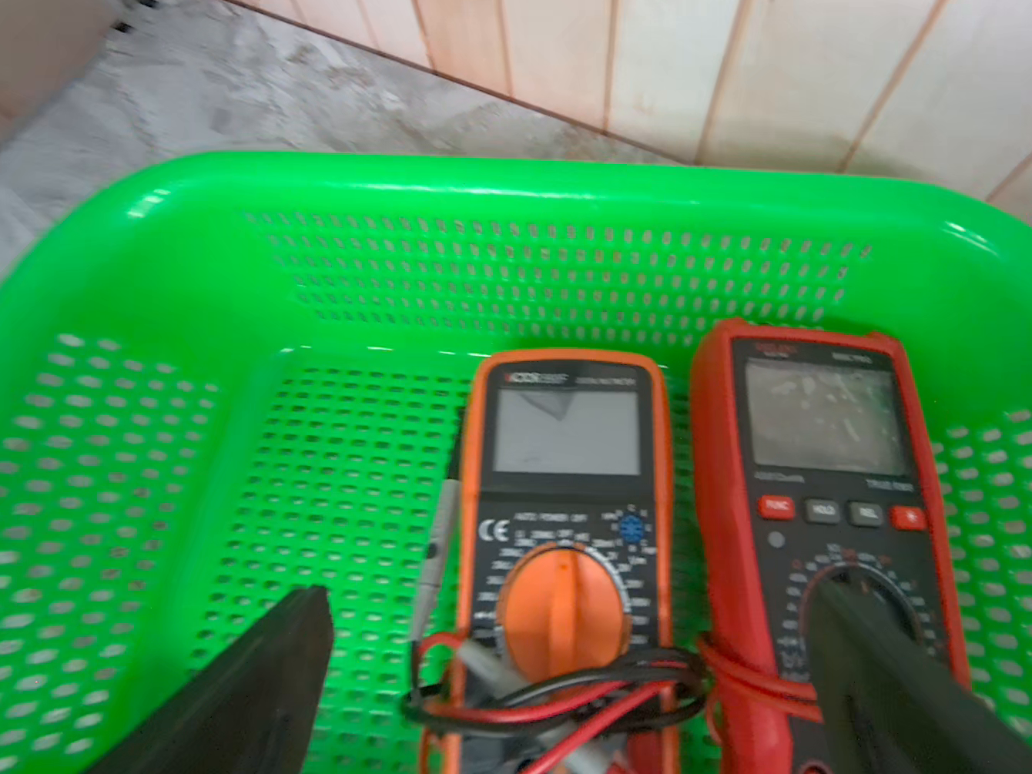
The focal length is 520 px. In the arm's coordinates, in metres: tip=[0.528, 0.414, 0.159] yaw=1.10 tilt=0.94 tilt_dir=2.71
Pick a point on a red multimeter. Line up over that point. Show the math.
Red multimeter: pixel (822, 445)
Going straight down, the gripper lands at: (592, 616)
Offset right in the image ≈ 0.082 m
Offset up in the image ≈ 0.051 m
Image right, in the arm's axes = (cos(yaw), sin(yaw)) = (cos(1.10), sin(1.10)) = (0.454, 0.891)
Image up, in the arm's axes = (-sin(yaw), cos(yaw)) = (-0.891, 0.454)
Move = offset right × image right + offset up × image up = 0.082 × (0.454, 0.891) + 0.051 × (-0.891, 0.454) = (-0.008, 0.096) m
New position = tip + move = (0.528, 0.414) + (-0.008, 0.096) = (0.520, 0.510) m
Length of the move = √((-0.008)² + 0.096²) = 0.096 m
Lined up to begin with (within 0.02 m)? 0.096 ≥ 0.02, so no
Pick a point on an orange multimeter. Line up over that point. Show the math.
Orange multimeter: pixel (568, 494)
Going straight down, the gripper lands at: (592, 616)
Offset right in the image ≈ -0.009 m
Offset up in the image ≈ 0.037 m
Image right, in the arm's axes = (cos(yaw), sin(yaw)) = (cos(1.10), sin(1.10)) = (0.454, 0.891)
Image up, in the arm's axes = (-sin(yaw), cos(yaw)) = (-0.891, 0.454)
Move = offset right × image right + offset up × image up = -0.009 × (0.454, 0.891) + 0.037 × (-0.891, 0.454) = (-0.037, 0.009) m
New position = tip + move = (0.528, 0.414) + (-0.037, 0.009) = (0.491, 0.423) m
Length of the move = √((-0.037)² + 0.009²) = 0.038 m
Lined up to begin with (within 0.02 m)? 0.038 ≥ 0.02, so no
